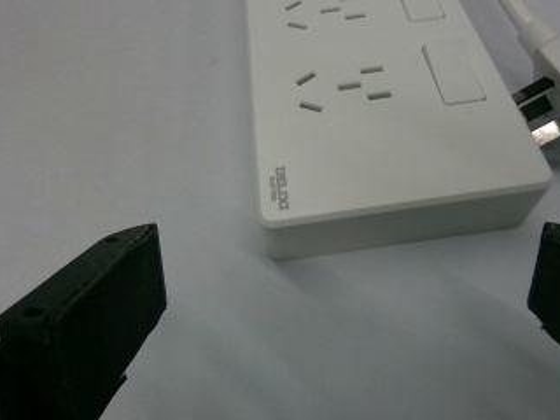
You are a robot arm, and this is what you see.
3D distance between the surface at (165, 324) and the surface at (263, 209) = 5 centimetres
the surface at (525, 270) to the surface at (473, 242) straight line = 2 centimetres
the surface at (165, 324) vs the surface at (555, 231) nearer camera = The surface at (555, 231)
